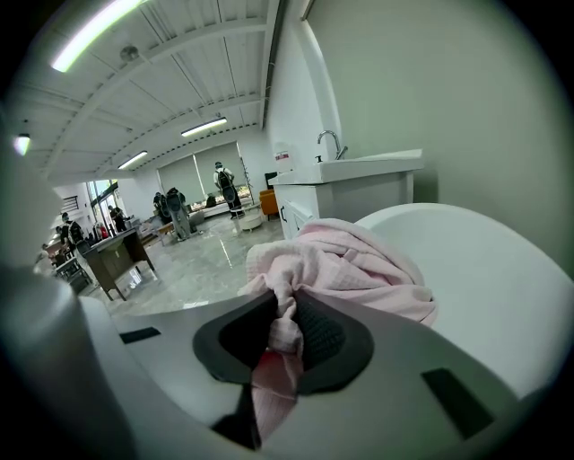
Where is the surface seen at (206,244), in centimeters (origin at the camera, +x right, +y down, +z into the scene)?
(-147.9, 34.7, 226.7)

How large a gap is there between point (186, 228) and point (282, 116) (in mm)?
3189

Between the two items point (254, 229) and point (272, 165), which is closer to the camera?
point (254, 229)

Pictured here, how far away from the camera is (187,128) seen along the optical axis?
8.926 ft

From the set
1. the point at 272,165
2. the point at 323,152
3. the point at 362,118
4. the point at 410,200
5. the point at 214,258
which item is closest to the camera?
the point at 410,200

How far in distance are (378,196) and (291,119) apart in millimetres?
1833

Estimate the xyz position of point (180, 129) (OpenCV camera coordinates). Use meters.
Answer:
(-2.901, -2.613, 2.653)

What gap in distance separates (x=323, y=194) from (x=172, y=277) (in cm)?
205.3

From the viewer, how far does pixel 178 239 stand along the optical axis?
2.891 meters

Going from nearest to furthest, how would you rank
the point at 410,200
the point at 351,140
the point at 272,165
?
the point at 410,200 < the point at 351,140 < the point at 272,165

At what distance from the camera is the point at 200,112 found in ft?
7.329

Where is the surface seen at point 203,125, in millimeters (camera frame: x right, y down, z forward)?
(-2020, -2411, 2503)

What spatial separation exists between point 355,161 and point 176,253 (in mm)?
3010

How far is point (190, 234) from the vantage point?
9.940 ft

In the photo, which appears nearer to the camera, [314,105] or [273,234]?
[314,105]

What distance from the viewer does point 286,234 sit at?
4.047ft

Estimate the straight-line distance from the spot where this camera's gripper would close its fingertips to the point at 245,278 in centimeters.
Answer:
125.1

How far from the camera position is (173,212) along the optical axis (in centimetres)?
253.0

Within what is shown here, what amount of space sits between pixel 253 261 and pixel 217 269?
63.30 inches

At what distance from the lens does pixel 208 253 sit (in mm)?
1873

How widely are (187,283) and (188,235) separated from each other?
87.83 inches

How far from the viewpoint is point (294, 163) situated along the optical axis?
1.984 m

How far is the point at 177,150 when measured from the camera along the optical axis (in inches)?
141.82

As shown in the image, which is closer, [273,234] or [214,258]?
[214,258]

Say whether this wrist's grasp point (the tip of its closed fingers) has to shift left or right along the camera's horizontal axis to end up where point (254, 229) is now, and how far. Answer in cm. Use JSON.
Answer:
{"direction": "left", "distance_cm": 61.2}

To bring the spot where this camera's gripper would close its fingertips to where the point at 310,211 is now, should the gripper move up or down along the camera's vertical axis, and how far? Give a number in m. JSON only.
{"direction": "up", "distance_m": 0.097}

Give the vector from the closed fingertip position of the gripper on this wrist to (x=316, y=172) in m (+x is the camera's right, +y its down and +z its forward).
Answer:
(0.074, -0.176, 0.194)
